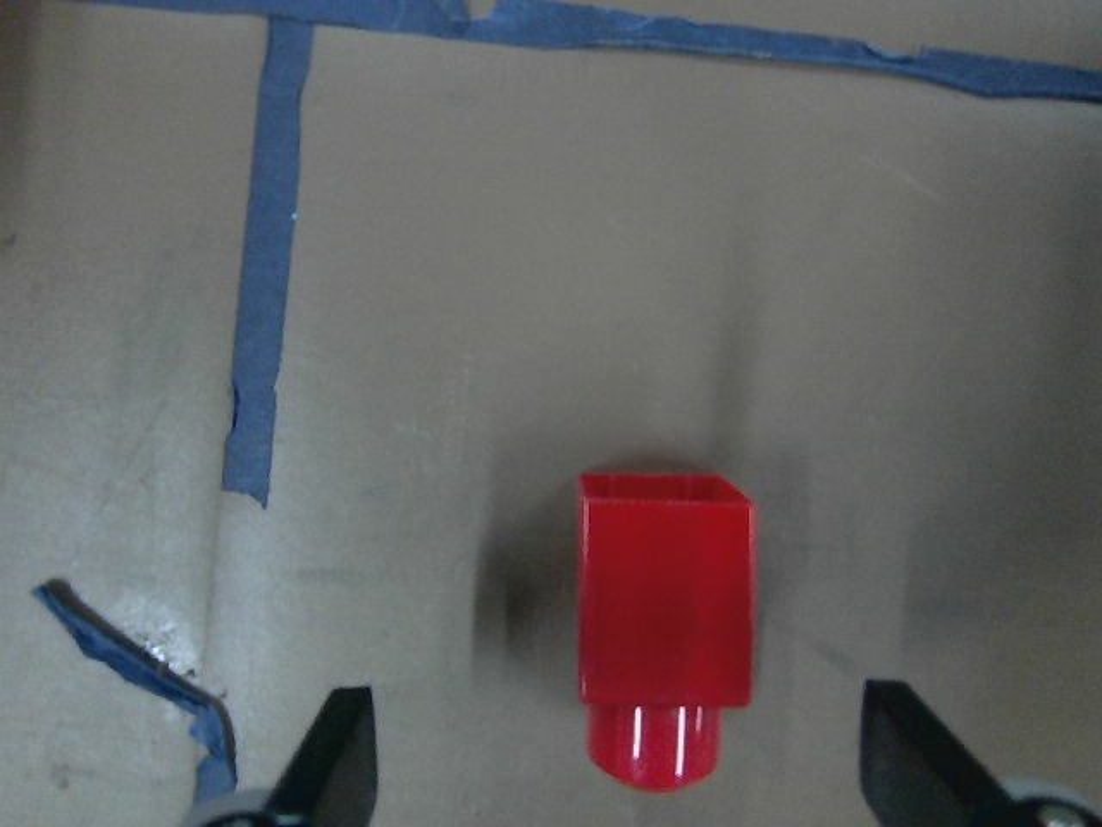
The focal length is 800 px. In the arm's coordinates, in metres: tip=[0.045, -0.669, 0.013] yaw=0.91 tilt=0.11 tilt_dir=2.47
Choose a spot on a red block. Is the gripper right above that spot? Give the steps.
Red block: at (667, 628)
Going straight down, the gripper lands at: (613, 702)
Offset right in the image ≈ 0.008 m
Offset up in the image ≈ 0.020 m
Image right, in the arm's axes = (cos(yaw), sin(yaw)) = (cos(0.91), sin(0.91)) = (0.614, 0.790)
Image up, in the arm's axes = (-sin(yaw), cos(yaw)) = (-0.790, 0.614)
Move = offset right × image right + offset up × image up = 0.008 × (0.614, 0.790) + 0.020 × (-0.790, 0.614) = (-0.011, 0.019) m
Target = tip + move = (0.045, -0.669) + (-0.011, 0.019) = (0.034, -0.650) m
Length of the move = √((-0.011)² + 0.019²) = 0.022 m
Lined up (within 0.02 m)? 0.022 ≥ 0.02, so no
